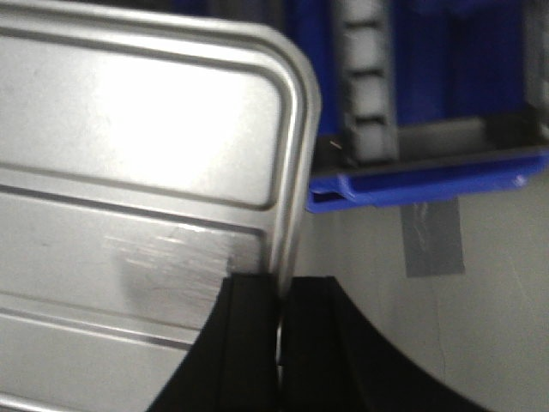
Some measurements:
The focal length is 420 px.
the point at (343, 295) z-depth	10.1 cm
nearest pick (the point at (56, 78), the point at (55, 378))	The point at (56, 78)
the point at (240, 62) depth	11.2 cm
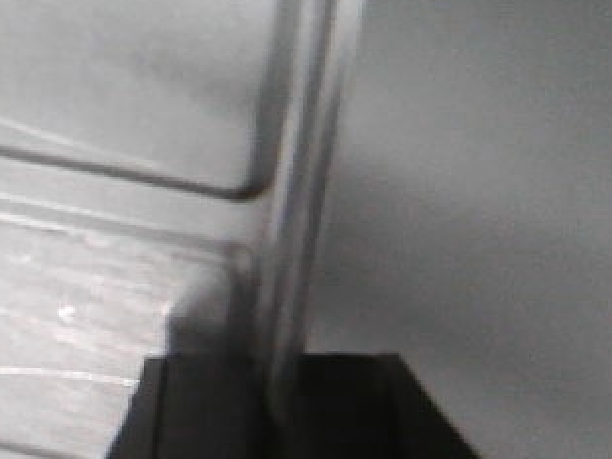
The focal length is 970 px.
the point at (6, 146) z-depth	12.4 cm
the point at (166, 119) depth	12.2 cm
